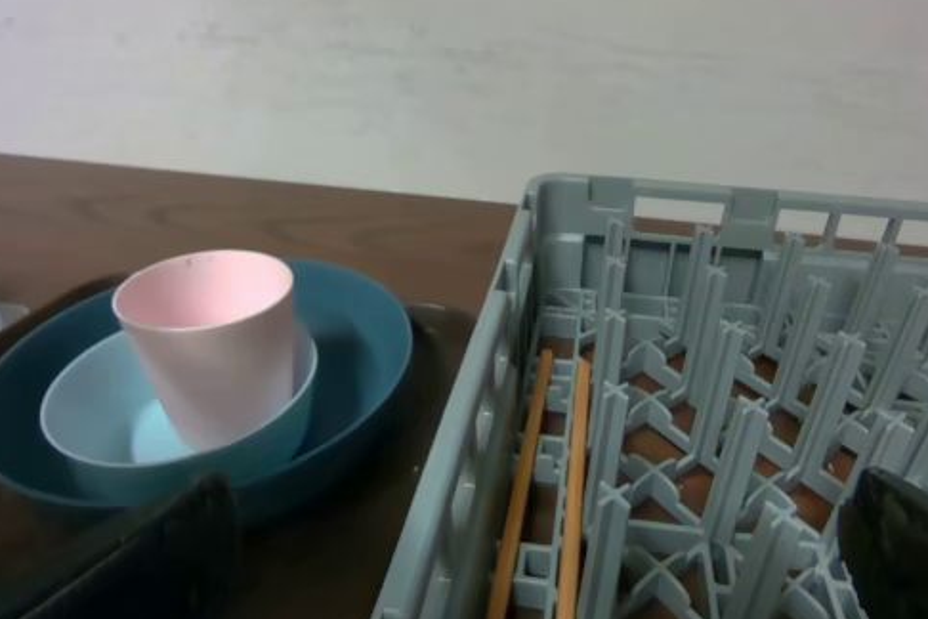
Operator: What's the left-right separation from the fingertips to the light-blue bowl @ column 105, row 425?
Robot: left 0.211 m
Operator: Determine how far the end effector tips are from the pink cup.
Robot: 0.277 m
Operator: With 0.08 m more along my pointing direction, would I still be short of the light-blue bowl @ column 105, row 425? Return a boolean.
Robot: true
